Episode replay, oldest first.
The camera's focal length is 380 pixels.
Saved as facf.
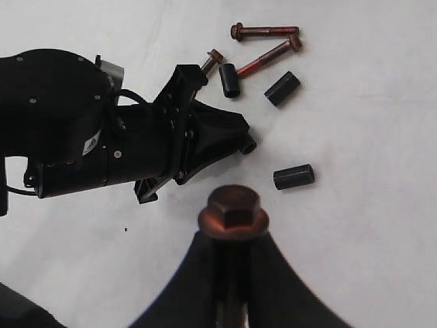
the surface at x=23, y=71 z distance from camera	21.6 centimetres.
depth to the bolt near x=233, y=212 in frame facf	9.2 centimetres.
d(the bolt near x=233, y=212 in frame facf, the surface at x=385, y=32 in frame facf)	31.7 centimetres.
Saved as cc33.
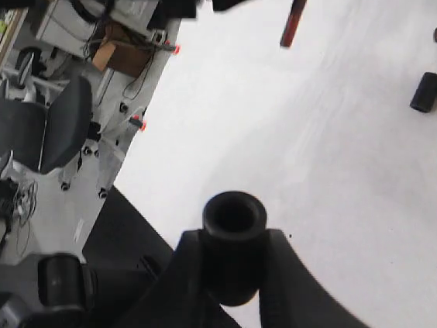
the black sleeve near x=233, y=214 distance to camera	10.9 centimetres.
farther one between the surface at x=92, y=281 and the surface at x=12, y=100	The surface at x=12, y=100.
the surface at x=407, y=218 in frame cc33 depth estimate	33.3 centimetres.
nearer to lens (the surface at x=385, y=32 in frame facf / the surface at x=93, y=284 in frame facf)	The surface at x=385, y=32 in frame facf.
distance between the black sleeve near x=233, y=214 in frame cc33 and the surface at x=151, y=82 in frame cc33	247.4 centimetres.
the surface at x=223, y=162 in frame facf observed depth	39.2 centimetres.
